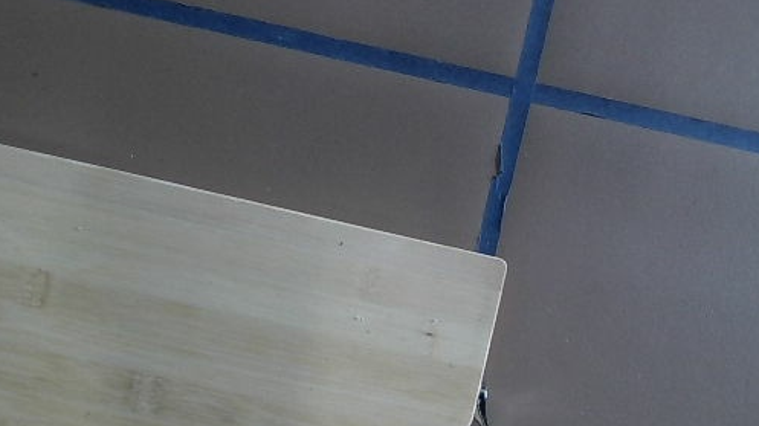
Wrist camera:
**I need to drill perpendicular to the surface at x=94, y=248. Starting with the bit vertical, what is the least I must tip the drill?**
2°

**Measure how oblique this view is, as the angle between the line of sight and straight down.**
3°

